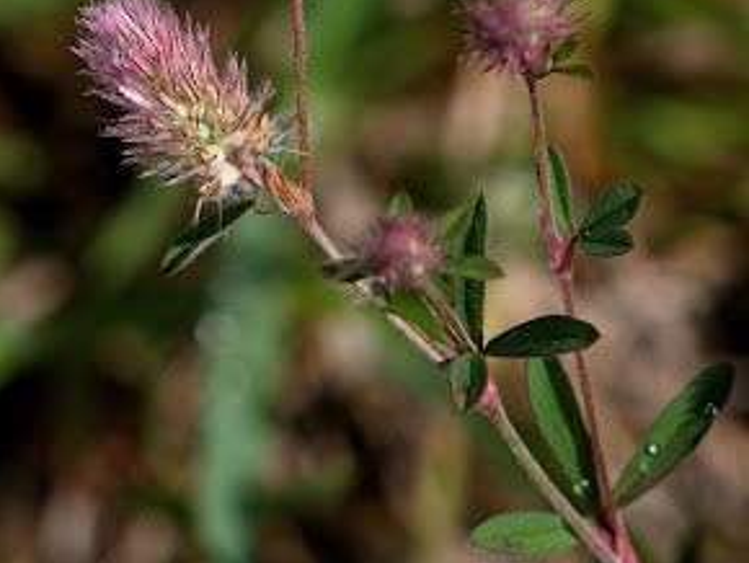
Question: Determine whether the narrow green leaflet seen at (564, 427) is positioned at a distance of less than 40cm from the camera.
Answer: yes

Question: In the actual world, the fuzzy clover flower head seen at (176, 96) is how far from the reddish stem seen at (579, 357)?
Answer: The real-world distance between the fuzzy clover flower head seen at (176, 96) and the reddish stem seen at (579, 357) is approximately 3.4cm.

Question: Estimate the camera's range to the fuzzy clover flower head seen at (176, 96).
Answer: From where the picture was taken, the fuzzy clover flower head seen at (176, 96) is about 13.9cm away.

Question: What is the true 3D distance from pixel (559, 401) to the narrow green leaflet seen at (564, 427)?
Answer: Straight-line distance, pixel (559, 401) to the narrow green leaflet seen at (564, 427): 0.2cm.

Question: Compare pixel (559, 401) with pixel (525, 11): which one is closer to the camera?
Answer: Between pixel (559, 401) and pixel (525, 11), the one that comes first in depth is pixel (525, 11).

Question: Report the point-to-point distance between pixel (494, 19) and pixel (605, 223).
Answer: The segment joining pixel (494, 19) and pixel (605, 223) has a length of 2.0cm.

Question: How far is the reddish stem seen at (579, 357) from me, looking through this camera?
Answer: The distance from the camera to the reddish stem seen at (579, 357) comes out to 14.3cm.

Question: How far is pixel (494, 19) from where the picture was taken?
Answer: Seen from the camera, pixel (494, 19) lies at a depth of 13.7cm.

